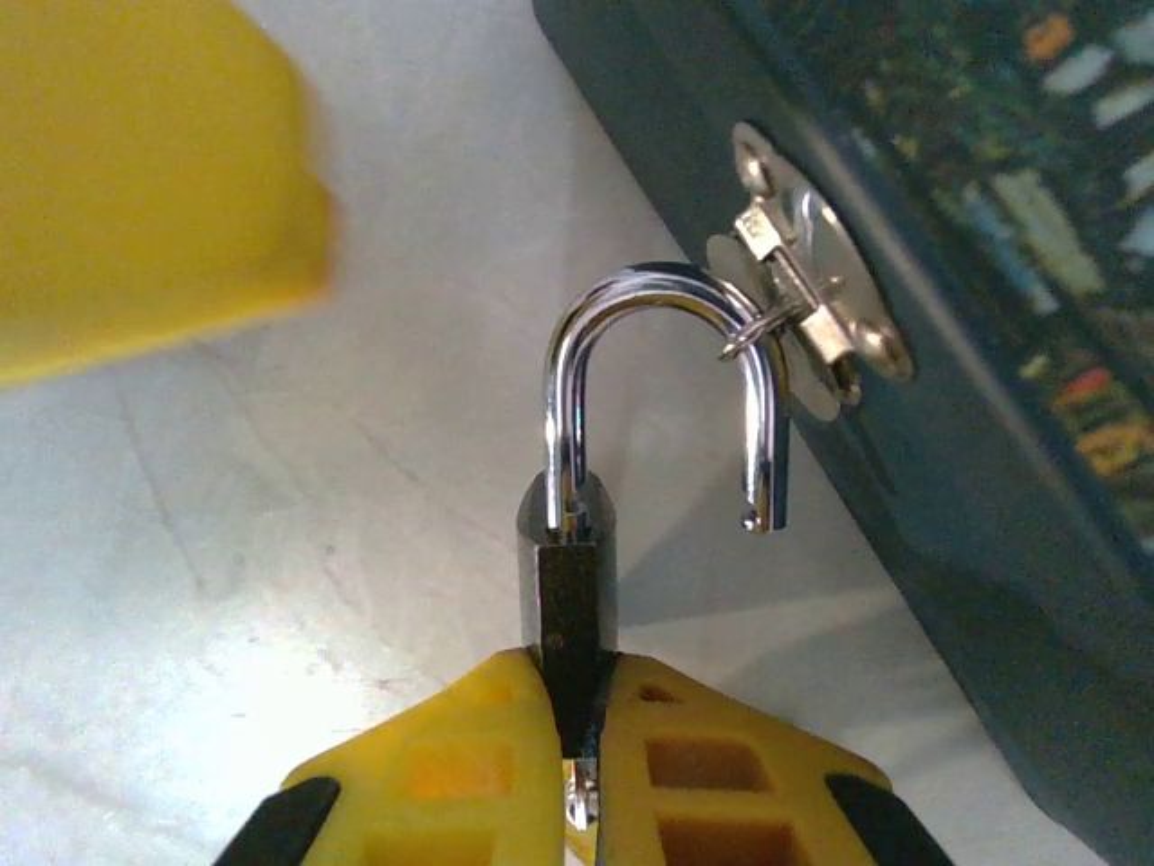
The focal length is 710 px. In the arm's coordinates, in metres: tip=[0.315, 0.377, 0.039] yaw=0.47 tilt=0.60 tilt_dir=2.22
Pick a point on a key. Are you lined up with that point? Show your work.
Key: at (577, 794)
Spot straight below the gripper: (596, 668)
Offset right in the image ≈ -0.001 m
Offset up in the image ≈ -0.012 m
Image right, in the arm's axes = (cos(yaw), sin(yaw)) = (cos(0.47), sin(0.47)) = (0.892, 0.453)
Image up, in the arm's axes = (-sin(yaw), cos(yaw)) = (-0.453, 0.892)
Move = offset right × image right + offset up × image up = -0.001 × (0.892, 0.453) + (-0.012) × (-0.453, 0.892) = (0.005, -0.011) m
Target = tip + move = (0.315, 0.377) + (0.005, -0.011) = (0.320, 0.366) m
Distance to move = √(0.005² + (-0.011)²) = 0.012 m
Lined up (within 0.02 m)? 0.012 < 0.02, so yes
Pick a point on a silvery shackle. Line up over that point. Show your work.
Silvery shackle: at (664, 296)
Spot straight below the gripper: (596, 668)
Offset right in the image ≈ 0.012 m
Offset up in the image ≈ 0.046 m
Image right, in the arm's axes = (cos(yaw), sin(yaw)) = (cos(0.47), sin(0.47)) = (0.892, 0.453)
Image up, in the arm's axes = (-sin(yaw), cos(yaw)) = (-0.453, 0.892)
Move = offset right × image right + offset up × image up = 0.012 × (0.892, 0.453) + 0.046 × (-0.453, 0.892) = (-0.010, 0.046) m
Target = tip + move = (0.315, 0.377) + (-0.010, 0.046) = (0.305, 0.423) m
Distance to move = √((-0.010)² + 0.046²) = 0.047 m
Lined up already (within 0.02 m)? 0.047 ≥ 0.02, so no
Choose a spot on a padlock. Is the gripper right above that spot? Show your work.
Padlock: at (568, 580)
Spot straight below the gripper: (596, 668)
Offset right in the image ≈ 0.001 m
Offset up in the image ≈ 0.017 m
Image right, in the arm's axes = (cos(yaw), sin(yaw)) = (cos(0.47), sin(0.47)) = (0.892, 0.453)
Image up, in the arm's axes = (-sin(yaw), cos(yaw)) = (-0.453, 0.892)
Move = offset right × image right + offset up × image up = 0.001 × (0.892, 0.453) + 0.017 × (-0.453, 0.892) = (-0.007, 0.016) m
Target = tip + move = (0.315, 0.377) + (-0.007, 0.016) = (0.308, 0.393) m
Distance to move = √((-0.007)² + 0.016²) = 0.017 m
Lined up (within 0.02 m)? 0.017 < 0.02, so yes
